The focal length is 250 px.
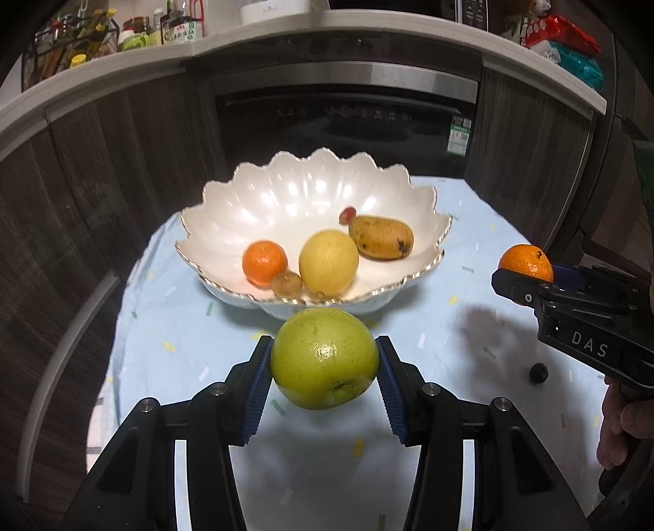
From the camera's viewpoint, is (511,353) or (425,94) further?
(425,94)

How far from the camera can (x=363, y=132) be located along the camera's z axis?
0.460 meters

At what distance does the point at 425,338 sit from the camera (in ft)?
0.686

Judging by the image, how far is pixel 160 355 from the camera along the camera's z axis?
192 millimetres

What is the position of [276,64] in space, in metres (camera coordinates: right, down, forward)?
(-0.100, -0.448, 0.376)

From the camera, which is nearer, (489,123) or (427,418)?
(427,418)

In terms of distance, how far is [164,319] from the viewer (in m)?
0.219

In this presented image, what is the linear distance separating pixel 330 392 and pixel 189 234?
0.216 meters

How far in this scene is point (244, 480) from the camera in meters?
0.127

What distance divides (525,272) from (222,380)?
0.790ft

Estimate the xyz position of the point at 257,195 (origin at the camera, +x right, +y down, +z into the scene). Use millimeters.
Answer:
(-90, -112, 320)

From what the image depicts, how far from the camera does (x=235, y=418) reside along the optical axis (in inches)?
2.55

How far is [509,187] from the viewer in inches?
17.18

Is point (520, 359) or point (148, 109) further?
point (148, 109)

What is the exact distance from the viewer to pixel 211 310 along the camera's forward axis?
23.1 cm

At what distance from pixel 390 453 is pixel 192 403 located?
0.146m

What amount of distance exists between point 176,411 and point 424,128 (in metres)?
0.557
